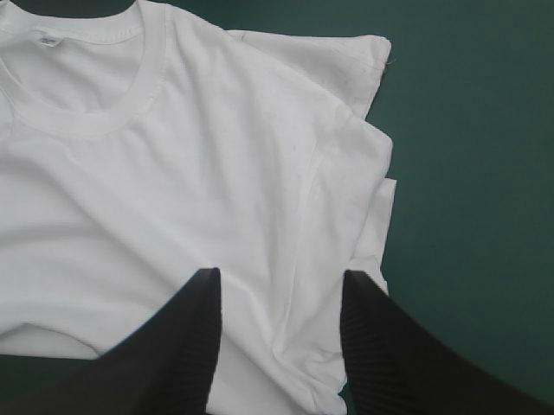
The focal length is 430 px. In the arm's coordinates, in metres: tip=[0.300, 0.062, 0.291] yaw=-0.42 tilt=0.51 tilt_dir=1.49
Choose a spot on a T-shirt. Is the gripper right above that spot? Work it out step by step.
T-shirt: at (173, 172)
Going straight down, the gripper lands at: (324, 261)
Offset right in the picture ≈ -0.123 m
Offset up in the picture ≈ 0.068 m
Picture right, in the arm's axes = (cos(yaw), sin(yaw)) = (cos(-0.42), sin(-0.42)) = (0.913, -0.408)
Picture up, in the arm's axes = (-sin(yaw), cos(yaw)) = (0.408, 0.913)
Move = offset right · picture right + offset up · picture up = -0.123 · (0.913, -0.408) + 0.068 · (0.408, 0.913) = (-0.085, 0.112) m
New position = tip + move = (0.300, 0.062) + (-0.085, 0.112) = (0.215, 0.174) m
Length of the move = √((-0.085)² + 0.112²) = 0.141 m
Lined up (within 0.02 m)? 0.141 ≥ 0.02, so no
